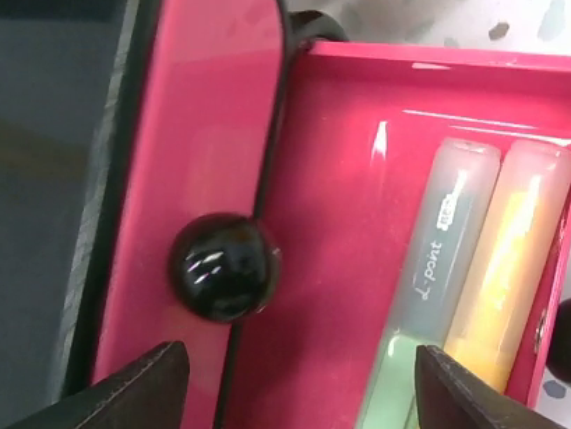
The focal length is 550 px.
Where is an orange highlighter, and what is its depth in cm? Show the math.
Pixel: (503, 289)
Edges: (475, 251), (542, 273)
Size in the image = √((542 − 475)² + (273 − 251)²) = 71 px
Physical size ≈ 2.3 cm
Depth = focal length × physical size / size in the image = 550 × 2.3 / 71 = 17.8 cm
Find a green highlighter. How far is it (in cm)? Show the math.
Pixel: (426, 303)
Edges: (397, 288), (455, 306)
Size in the image = √((455 − 397)² + (306 − 288)²) = 61 px
Physical size ≈ 2.2 cm
Depth = focal length × physical size / size in the image = 550 × 2.2 / 61 = 19.8 cm
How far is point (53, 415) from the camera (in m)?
0.092
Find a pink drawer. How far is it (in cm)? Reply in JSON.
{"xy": [335, 345], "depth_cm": 21.3}
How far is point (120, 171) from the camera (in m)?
0.130
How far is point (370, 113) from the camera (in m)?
0.213
